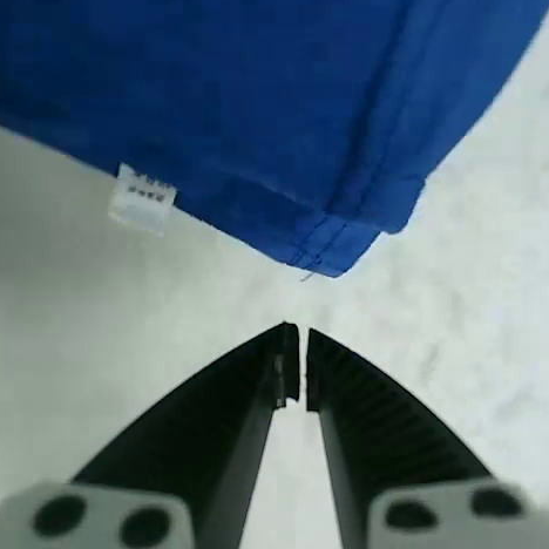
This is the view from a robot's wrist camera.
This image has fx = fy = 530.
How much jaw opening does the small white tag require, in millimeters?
~16 mm

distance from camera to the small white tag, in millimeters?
~150 mm

